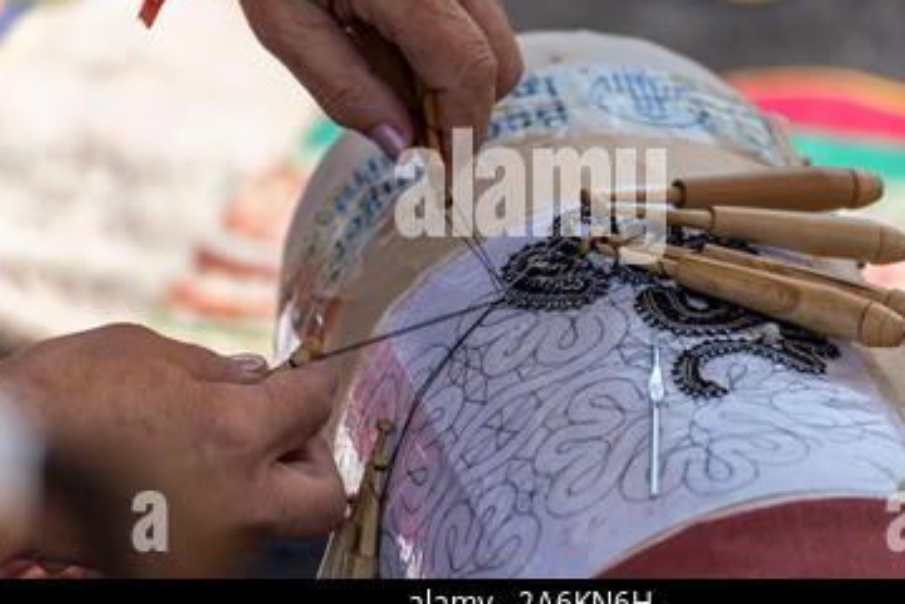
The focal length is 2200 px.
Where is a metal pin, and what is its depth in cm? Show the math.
Location: (654, 421)
Edge pixels: (654, 497), (657, 346)
Size in pixels = √((657 − 654)² + (497 − 346)²) = 151 px
True size ≈ 5.0 cm
Depth = focal length × true size / size in pixels = 2200 × 5.0 / 151 = 72.8 cm
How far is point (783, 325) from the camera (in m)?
0.772
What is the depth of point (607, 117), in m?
0.910
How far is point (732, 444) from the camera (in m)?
0.707
